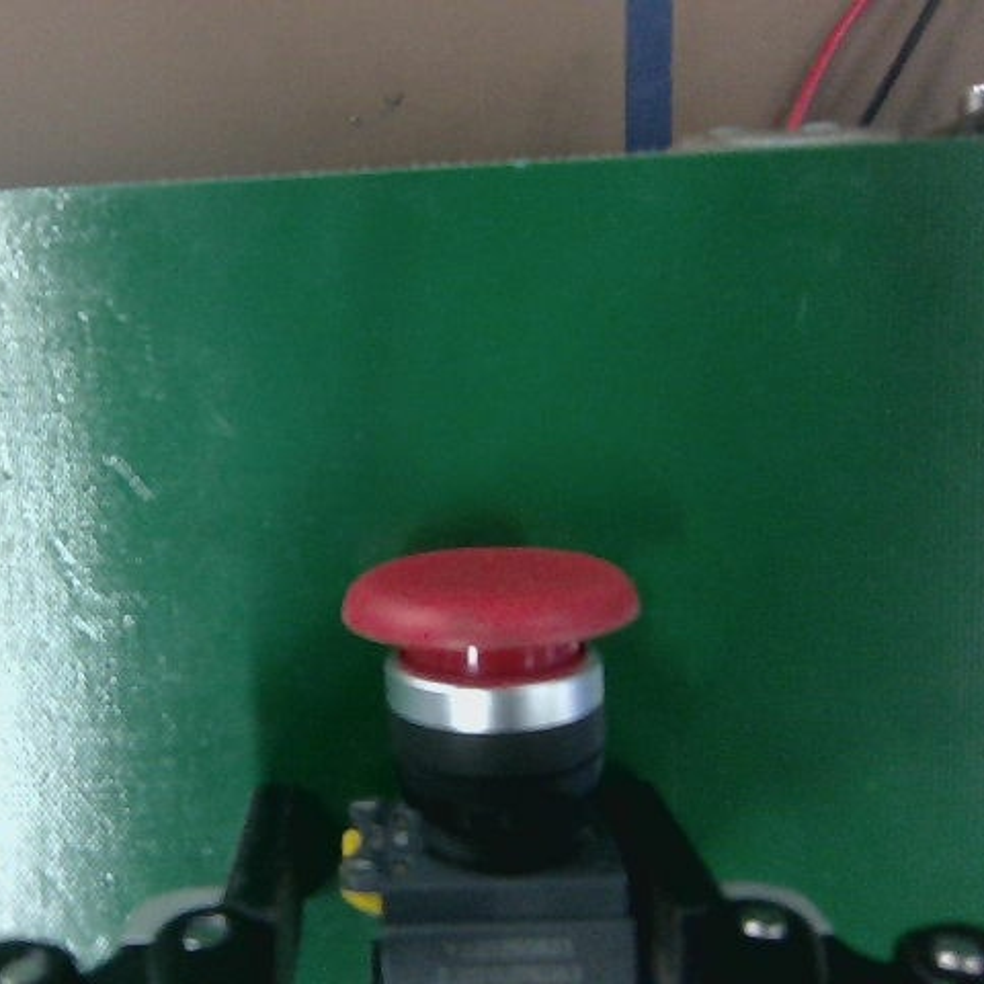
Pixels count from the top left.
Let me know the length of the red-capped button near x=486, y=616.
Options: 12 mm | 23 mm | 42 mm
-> 42 mm
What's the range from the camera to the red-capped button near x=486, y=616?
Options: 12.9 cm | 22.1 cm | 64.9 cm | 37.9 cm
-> 12.9 cm
